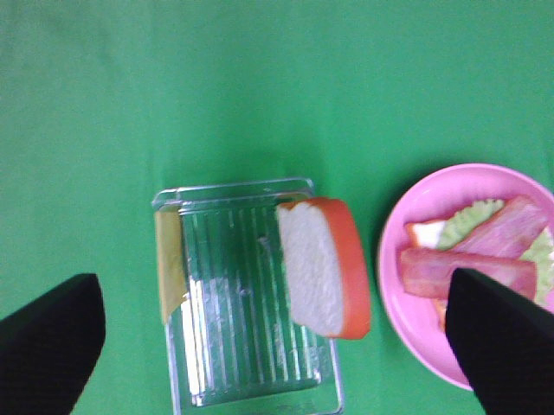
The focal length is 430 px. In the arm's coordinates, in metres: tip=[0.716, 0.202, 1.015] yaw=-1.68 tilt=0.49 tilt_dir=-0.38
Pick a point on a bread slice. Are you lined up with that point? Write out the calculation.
Bread slice: pixel (325, 271)
Going straight down, the gripper lands at: (225, 254)
Offset right in the image ~ 0.062 m
Offset up in the image ~ -0.006 m
Image right, in the arm's axes = (cos(yaw), sin(yaw)) = (cos(-1.68), sin(-1.68)) = (-0.109, -0.994)
Image up, in the arm's axes = (-sin(yaw), cos(yaw)) = (0.994, -0.109)
Move = offset right * image right + offset up * image up = 0.062 * (-0.109, -0.994) + (-0.006) * (0.994, -0.109) = (-0.013, -0.061) m
Goal = tip + move = (0.716, 0.202) + (-0.013, -0.061) = (0.703, 0.141) m
Length of the move = sqrt((-0.013)**2 + (-0.061)**2) = 0.062 m
Lined up (within 0.02 m)? 0.062 >= 0.02, so no
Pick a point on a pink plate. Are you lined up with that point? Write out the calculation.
Pink plate: pixel (448, 189)
Going straight down, the gripper lands at: (225, 254)
Offset right in the image ~ 0.216 m
Offset up in the image ~ 0.065 m
Image right, in the arm's axes = (cos(yaw), sin(yaw)) = (cos(-1.68), sin(-1.68)) = (-0.109, -0.994)
Image up, in the arm's axes = (-sin(yaw), cos(yaw)) = (0.994, -0.109)
Move = offset right * image right + offset up * image up = 0.216 * (-0.109, -0.994) + 0.065 * (0.994, -0.109) = (0.041, -0.222) m
Goal = tip + move = (0.716, 0.202) + (0.041, -0.222) = (0.757, -0.020) m
Length of the move = sqrt(0.041**2 + (-0.222)**2) = 0.226 m
Lined up (within 0.02 m)? 0.226 >= 0.02, so no
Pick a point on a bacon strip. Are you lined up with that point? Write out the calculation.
Bacon strip: pixel (428, 268)
Going straight down, the gripper lands at: (225, 254)
Offset right in the image ~ 0.181 m
Offset up in the image ~ -0.010 m
Image right, in the arm's axes = (cos(yaw), sin(yaw)) = (cos(-1.68), sin(-1.68)) = (-0.109, -0.994)
Image up, in the arm's axes = (-sin(yaw), cos(yaw)) = (0.994, -0.109)
Move = offset right * image right + offset up * image up = 0.181 * (-0.109, -0.994) + (-0.010) * (0.994, -0.109) = (-0.030, -0.179) m
Goal = tip + move = (0.716, 0.202) + (-0.030, -0.179) = (0.686, 0.023) m
Length of the move = sqrt((-0.030)**2 + (-0.179)**2) = 0.181 m
Lined up (within 0.02 m)? 0.181 >= 0.02, so no
